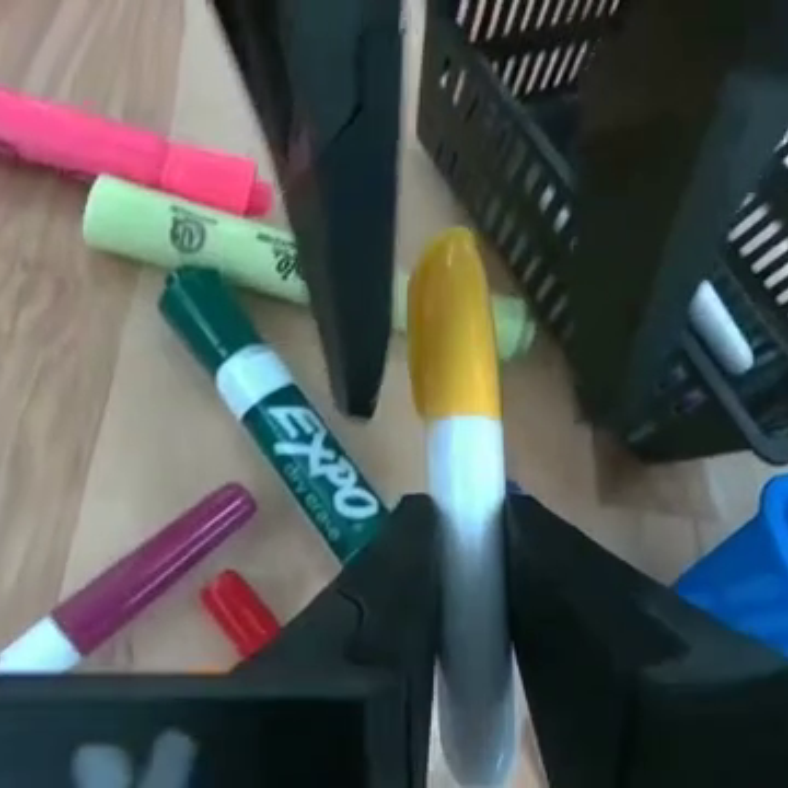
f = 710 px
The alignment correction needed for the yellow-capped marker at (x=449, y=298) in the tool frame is 0.3 centimeters to the left and 3.1 centimeters up.
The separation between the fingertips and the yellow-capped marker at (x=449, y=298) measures 3.4 centimeters.
